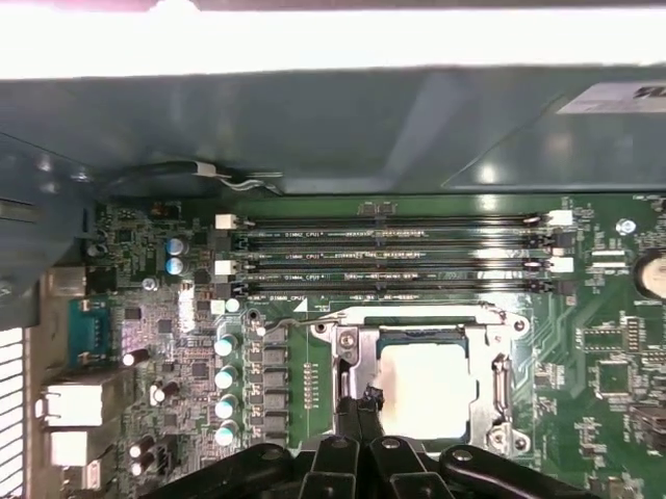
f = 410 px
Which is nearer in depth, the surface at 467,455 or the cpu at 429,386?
The surface at 467,455 sits closer.
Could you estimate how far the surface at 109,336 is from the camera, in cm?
The surface at 109,336 sits about 20.1 centimeters away.
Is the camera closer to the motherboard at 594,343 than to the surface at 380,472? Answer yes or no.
No
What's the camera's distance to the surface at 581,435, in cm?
It's 19.7 centimeters away.
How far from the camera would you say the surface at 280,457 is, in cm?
Maybe 10.4 centimeters.
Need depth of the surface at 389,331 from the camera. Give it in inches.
About 7.7 inches from the camera.
